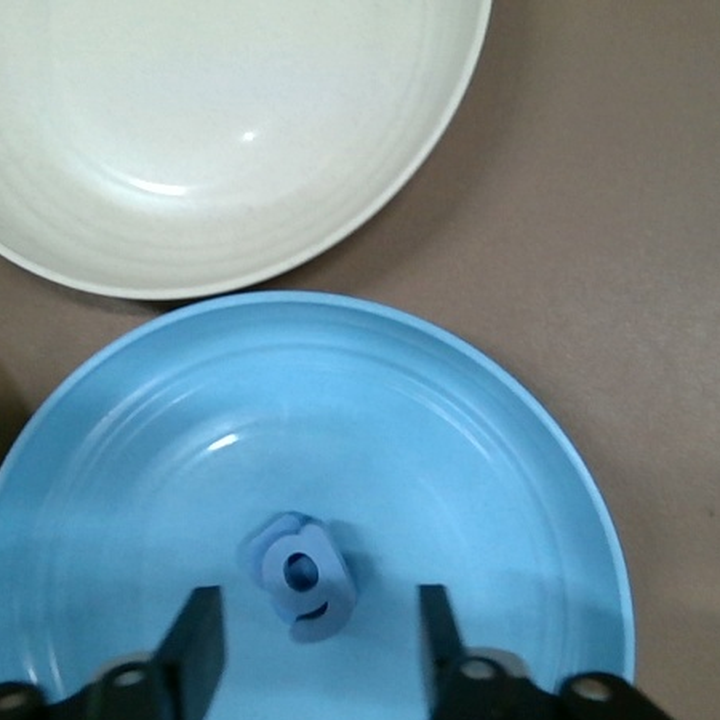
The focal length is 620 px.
Looking through the camera, the small blue letter at (303, 576) is about 191mm away.
Lining my fingers up with the small blue letter at (303, 576) takes a sideways move of 7mm to the left.
